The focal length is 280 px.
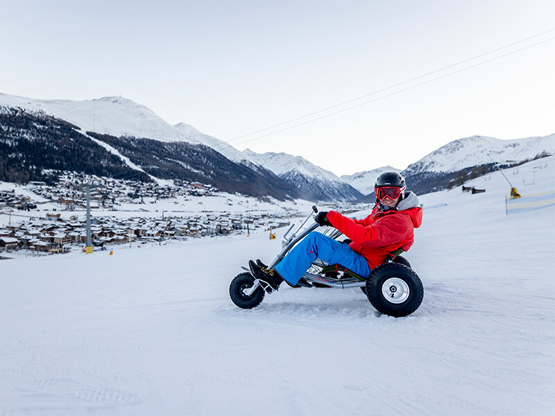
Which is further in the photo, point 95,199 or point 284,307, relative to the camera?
point 95,199

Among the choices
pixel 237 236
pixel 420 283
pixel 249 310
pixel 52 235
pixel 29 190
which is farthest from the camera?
pixel 29 190

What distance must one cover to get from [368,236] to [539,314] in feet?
4.79

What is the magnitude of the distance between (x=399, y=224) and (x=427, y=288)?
1.27 meters

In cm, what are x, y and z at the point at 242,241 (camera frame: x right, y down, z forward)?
(-206, 198, 1639)

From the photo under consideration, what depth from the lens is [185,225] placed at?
179 feet

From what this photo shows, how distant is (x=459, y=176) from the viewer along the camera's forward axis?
63.8 metres

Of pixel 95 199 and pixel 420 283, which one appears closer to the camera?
pixel 420 283

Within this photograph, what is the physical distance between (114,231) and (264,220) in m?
36.5

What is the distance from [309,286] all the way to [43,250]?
140 feet

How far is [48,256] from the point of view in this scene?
1360cm

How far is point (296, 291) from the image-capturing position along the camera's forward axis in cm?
377

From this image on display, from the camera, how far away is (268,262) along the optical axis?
8.77 m

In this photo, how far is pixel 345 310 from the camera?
9.02ft

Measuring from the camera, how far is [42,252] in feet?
111

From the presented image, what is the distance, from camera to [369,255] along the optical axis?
2.78 meters

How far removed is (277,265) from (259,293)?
1.50 ft

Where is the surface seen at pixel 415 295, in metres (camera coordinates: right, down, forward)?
(1.16, 0.73, 2.33)

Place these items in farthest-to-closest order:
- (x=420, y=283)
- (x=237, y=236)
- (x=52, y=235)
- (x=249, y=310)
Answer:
1. (x=52, y=235)
2. (x=237, y=236)
3. (x=249, y=310)
4. (x=420, y=283)

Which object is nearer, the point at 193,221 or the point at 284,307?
the point at 284,307

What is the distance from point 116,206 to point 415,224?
84.4 m

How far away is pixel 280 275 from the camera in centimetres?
286

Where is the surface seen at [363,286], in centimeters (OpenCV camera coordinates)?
(83, 76, 270)
